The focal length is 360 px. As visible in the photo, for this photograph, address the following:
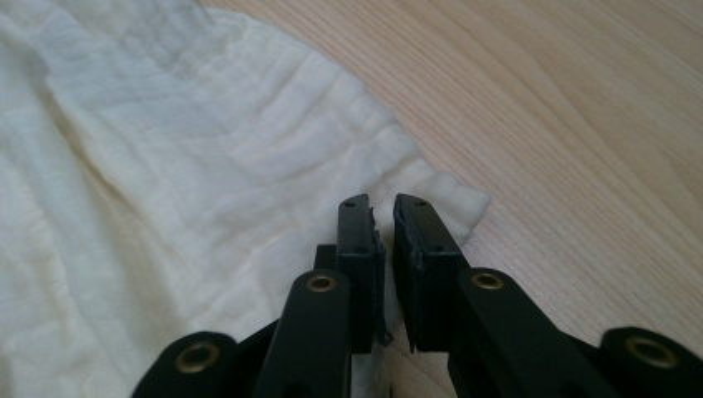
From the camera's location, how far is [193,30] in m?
0.131

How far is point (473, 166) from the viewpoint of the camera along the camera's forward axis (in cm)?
12.9

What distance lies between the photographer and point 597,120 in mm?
139

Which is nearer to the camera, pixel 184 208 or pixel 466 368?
pixel 466 368

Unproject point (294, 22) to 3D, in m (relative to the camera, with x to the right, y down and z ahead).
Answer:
(-0.023, -0.072, 0.146)

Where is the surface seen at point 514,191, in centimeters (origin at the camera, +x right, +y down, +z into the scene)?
(5.7, -0.2, 12.6)

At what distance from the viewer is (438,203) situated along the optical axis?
3.97 inches

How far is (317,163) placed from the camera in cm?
10.6

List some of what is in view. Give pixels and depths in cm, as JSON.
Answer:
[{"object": "cloth", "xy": [166, 191], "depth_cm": 9.6}]

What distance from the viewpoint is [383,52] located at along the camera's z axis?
144 millimetres

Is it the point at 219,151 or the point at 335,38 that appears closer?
the point at 219,151

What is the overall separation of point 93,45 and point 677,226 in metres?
0.211

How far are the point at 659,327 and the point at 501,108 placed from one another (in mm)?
88

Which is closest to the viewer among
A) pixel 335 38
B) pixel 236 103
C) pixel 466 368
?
pixel 466 368

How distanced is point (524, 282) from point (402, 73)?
8.8 cm

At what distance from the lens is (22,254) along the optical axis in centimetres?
8.9

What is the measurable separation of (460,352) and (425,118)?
0.089 metres

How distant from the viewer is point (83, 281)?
8.7cm
